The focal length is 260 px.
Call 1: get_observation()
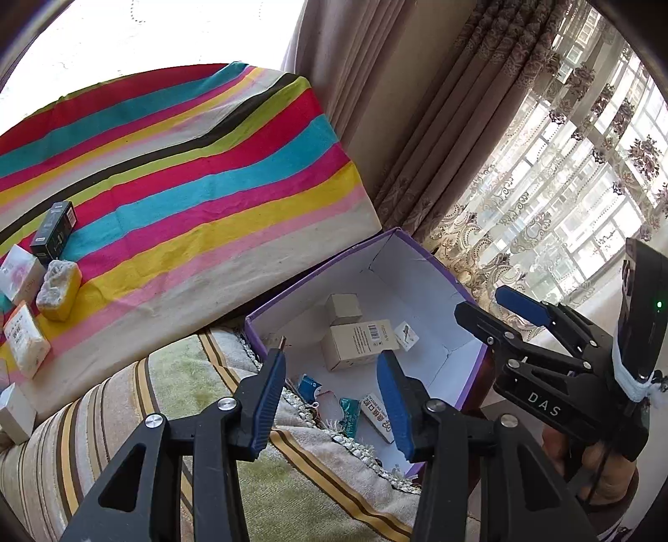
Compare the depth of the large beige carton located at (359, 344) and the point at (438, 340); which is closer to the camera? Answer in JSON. {"value": "large beige carton located at (359, 344)"}
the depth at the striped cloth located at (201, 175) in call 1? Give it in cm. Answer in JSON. {"value_cm": 34.7}
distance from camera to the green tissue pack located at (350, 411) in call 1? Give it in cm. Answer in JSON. {"value_cm": 30.3}
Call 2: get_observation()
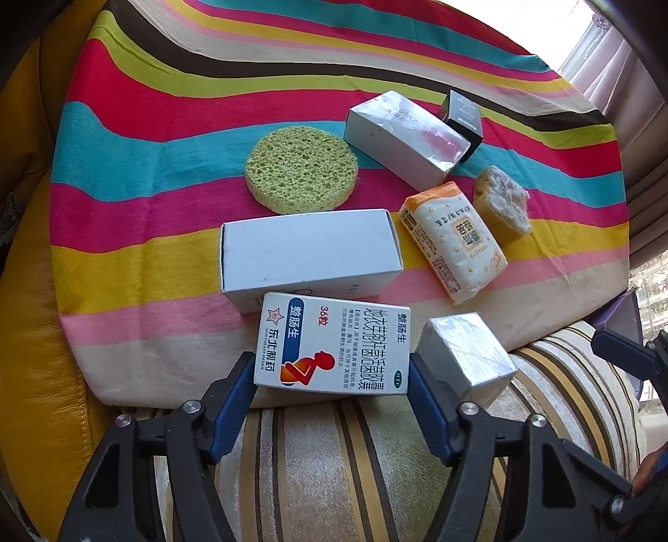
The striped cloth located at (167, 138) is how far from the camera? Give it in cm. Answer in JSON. {"value_cm": 16.9}
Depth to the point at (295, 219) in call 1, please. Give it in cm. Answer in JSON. {"value_cm": 35.3}
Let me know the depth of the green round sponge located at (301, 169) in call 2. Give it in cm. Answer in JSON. {"value_cm": 15.8}
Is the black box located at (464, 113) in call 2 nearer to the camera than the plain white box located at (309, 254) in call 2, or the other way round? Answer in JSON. {"value": "plain white box"}
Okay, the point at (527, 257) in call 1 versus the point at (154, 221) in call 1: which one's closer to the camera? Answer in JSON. {"value": "point at (154, 221) in call 1"}
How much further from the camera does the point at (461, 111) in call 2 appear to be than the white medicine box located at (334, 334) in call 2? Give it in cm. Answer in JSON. {"value_cm": 7.6}
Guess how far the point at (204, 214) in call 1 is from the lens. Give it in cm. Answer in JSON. {"value_cm": 30.4}
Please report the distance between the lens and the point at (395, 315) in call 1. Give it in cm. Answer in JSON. {"value_cm": 45.1}
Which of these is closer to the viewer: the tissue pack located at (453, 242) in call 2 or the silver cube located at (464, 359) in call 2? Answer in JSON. {"value": "silver cube"}
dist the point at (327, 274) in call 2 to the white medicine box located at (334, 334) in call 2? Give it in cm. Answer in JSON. {"value_cm": 2.6}
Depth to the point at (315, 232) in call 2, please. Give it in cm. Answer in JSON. {"value_cm": 11.6}
